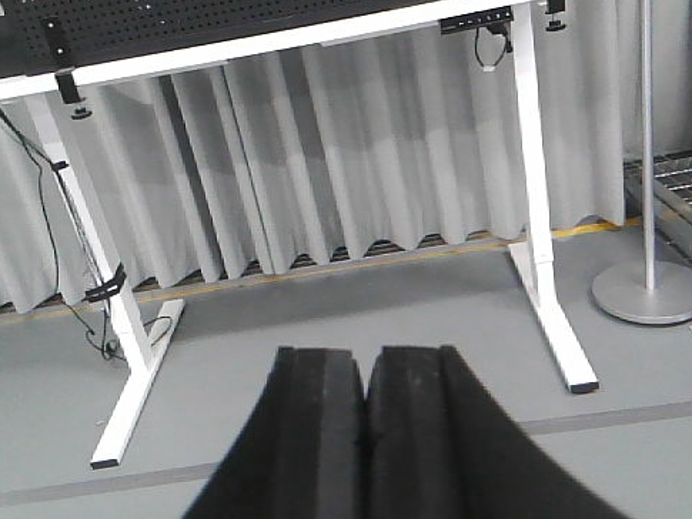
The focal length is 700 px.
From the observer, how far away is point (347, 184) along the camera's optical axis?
2.084 meters

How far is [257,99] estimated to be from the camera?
1.976 meters

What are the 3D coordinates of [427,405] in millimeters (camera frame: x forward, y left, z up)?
(102, -12, -21)

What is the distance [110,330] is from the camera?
216.0 cm

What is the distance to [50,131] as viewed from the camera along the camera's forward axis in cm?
156.4

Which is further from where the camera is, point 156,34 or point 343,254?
point 343,254

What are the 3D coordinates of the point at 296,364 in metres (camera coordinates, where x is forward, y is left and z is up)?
(0.114, 0.008, -0.017)

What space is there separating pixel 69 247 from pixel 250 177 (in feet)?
2.065

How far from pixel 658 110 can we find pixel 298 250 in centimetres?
118.9

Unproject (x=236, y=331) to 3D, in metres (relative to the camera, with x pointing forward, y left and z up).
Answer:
(2.020, 0.307, -0.201)

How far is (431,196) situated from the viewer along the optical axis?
2130mm

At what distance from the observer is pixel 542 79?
1941mm

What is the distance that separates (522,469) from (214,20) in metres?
1.248

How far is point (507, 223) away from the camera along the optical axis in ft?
6.945

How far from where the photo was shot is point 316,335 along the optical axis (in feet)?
6.261

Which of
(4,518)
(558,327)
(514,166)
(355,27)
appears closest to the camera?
(355,27)

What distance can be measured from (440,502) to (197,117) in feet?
6.608

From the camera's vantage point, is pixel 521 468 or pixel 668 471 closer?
pixel 521 468

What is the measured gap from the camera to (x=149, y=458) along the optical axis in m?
1.620

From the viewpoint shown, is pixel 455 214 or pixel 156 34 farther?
pixel 455 214

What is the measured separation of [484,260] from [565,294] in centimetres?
30.6

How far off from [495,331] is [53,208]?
1.356m

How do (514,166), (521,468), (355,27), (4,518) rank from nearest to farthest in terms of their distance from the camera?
(521,468)
(355,27)
(4,518)
(514,166)
